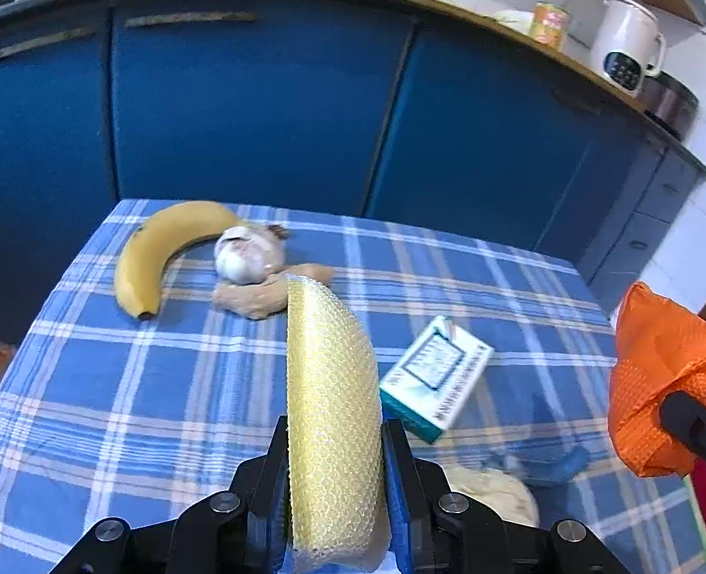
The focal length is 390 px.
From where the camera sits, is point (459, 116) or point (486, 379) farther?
point (459, 116)

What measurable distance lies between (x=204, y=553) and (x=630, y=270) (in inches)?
60.36

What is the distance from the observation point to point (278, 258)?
29.2cm

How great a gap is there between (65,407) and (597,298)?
57.52 inches

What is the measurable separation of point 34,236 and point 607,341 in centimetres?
75.0

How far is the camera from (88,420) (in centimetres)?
18.1

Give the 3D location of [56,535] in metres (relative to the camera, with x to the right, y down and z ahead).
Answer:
(-0.154, 0.123, 0.124)

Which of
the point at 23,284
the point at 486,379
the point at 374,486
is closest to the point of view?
the point at 374,486

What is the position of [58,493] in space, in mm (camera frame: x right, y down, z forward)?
(-160, 107, 142)

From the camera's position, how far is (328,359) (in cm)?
10.6

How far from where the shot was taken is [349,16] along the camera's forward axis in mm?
406

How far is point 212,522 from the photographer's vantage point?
0.213 ft

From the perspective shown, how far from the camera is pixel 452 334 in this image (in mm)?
275

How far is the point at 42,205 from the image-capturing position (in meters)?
0.403

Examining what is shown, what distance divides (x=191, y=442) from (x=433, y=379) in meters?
0.153

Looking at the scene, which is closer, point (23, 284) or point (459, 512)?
point (459, 512)

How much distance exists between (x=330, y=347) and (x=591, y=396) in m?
0.285

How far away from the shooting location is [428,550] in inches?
2.48

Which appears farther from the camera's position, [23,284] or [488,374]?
[23,284]

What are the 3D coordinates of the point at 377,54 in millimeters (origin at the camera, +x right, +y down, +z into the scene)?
(34, -313, 453)

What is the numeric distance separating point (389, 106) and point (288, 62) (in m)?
0.160

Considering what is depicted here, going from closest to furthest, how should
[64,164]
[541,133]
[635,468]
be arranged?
1. [635,468]
2. [64,164]
3. [541,133]

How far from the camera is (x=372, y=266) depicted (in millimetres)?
344
